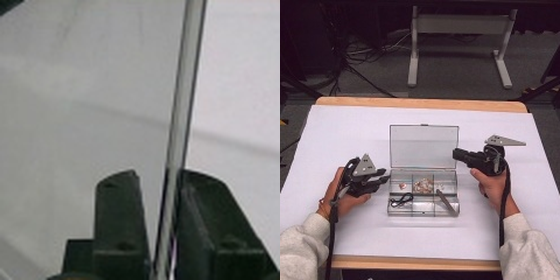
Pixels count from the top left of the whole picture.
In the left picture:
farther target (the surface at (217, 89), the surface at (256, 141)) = the surface at (217, 89)
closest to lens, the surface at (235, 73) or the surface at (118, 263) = the surface at (118, 263)
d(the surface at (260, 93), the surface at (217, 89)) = 3 centimeters
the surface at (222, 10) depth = 38 centimeters
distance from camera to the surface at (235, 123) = 27 centimeters
